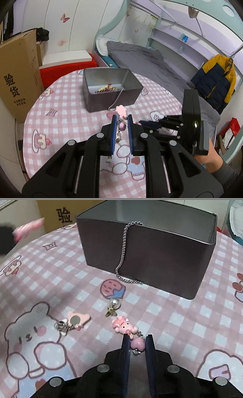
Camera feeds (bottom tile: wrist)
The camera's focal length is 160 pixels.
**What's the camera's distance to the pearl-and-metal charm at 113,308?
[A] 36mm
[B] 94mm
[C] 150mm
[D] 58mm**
[C]

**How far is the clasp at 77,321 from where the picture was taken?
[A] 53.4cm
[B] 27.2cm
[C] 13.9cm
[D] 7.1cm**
[C]

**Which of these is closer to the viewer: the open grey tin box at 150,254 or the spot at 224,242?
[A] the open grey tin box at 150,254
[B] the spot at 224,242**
[A]

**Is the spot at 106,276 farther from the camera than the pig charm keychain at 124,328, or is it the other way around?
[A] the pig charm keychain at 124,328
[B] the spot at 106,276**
[B]

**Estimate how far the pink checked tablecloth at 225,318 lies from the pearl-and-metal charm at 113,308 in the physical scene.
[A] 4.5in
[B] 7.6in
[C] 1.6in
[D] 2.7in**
[A]

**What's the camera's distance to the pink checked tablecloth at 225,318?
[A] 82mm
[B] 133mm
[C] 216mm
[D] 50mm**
[B]

